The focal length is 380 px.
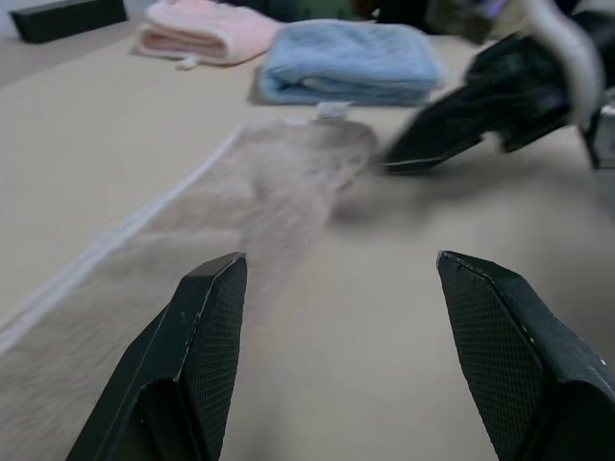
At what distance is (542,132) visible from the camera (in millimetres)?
219

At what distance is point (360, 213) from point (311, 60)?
0.671ft

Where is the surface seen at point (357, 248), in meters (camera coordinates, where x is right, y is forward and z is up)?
(0.028, 0.212, -0.009)

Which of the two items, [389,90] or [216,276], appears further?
[389,90]

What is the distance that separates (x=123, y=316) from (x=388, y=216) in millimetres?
154

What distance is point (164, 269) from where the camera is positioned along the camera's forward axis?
0.651 feet

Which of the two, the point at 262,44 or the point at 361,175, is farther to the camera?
the point at 262,44

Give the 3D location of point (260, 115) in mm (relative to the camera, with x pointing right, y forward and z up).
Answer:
(-44, 358, 111)

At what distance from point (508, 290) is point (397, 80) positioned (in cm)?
32.3

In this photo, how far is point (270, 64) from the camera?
1.219ft

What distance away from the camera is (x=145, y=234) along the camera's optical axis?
8.68 inches

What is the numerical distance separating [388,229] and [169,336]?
176mm

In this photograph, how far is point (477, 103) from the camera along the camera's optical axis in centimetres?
22.0

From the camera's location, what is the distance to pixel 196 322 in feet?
0.220

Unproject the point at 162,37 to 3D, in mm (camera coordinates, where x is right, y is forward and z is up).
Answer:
(-186, 483, 251)

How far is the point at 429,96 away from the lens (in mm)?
364

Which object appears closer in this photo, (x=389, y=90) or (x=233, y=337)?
(x=233, y=337)

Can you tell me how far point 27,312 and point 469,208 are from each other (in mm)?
248

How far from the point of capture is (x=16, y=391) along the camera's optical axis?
14.4cm

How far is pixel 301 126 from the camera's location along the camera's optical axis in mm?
331

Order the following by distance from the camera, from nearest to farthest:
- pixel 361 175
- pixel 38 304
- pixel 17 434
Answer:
pixel 17 434 → pixel 38 304 → pixel 361 175

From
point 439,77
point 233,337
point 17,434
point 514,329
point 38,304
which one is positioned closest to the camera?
point 514,329

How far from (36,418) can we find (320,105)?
32.4 centimetres
